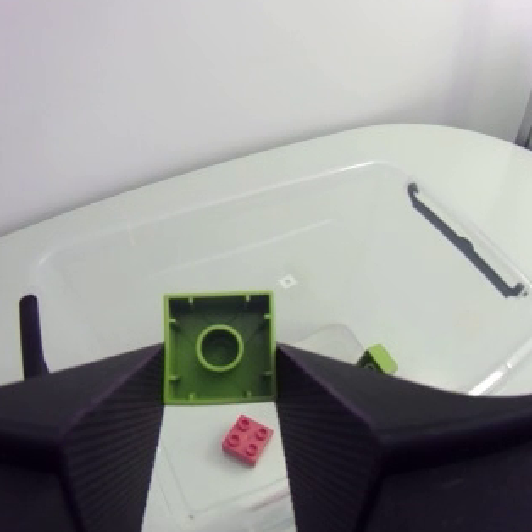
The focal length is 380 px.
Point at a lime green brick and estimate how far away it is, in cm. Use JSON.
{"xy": [221, 343], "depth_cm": 10.9}
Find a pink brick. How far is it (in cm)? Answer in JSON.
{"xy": [248, 439], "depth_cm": 28.1}
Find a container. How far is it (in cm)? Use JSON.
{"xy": [465, 244], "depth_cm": 23.3}
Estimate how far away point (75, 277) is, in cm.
23.1
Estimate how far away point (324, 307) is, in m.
0.350
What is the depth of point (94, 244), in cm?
22.7
